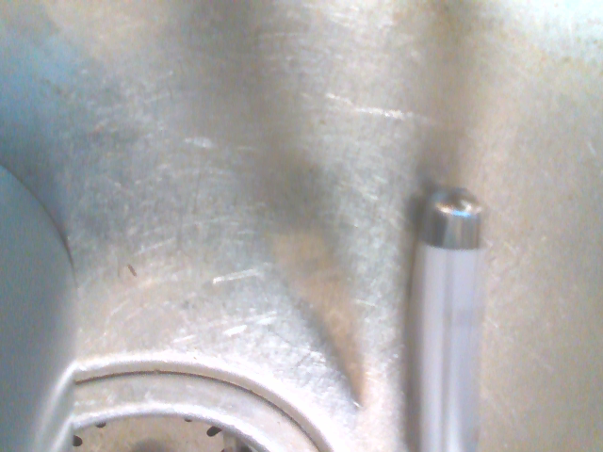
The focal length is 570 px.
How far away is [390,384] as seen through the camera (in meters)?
0.155

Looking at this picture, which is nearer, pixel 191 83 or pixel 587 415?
pixel 191 83

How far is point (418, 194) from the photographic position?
139 mm

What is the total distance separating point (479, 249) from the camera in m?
0.145

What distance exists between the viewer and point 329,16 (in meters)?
0.122

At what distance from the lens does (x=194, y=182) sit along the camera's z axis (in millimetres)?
128

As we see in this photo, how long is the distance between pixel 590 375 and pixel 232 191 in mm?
118

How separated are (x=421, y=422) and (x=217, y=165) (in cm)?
9.1

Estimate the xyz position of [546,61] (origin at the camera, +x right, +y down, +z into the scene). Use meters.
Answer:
(0.057, -0.039, 0.134)

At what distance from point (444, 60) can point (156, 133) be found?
0.066 m

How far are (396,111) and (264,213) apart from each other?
0.038 metres

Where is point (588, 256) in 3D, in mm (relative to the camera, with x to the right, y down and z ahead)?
(77, 8, 154)

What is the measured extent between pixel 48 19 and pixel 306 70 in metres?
0.052

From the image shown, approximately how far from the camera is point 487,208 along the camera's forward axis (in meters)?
0.144

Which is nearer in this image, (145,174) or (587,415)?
(145,174)

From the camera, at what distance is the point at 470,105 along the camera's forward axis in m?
0.134

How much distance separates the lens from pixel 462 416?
15.8 cm

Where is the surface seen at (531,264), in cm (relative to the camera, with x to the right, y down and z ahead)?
(6.1, 1.0, 15.1)

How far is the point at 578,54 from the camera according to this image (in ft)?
0.442
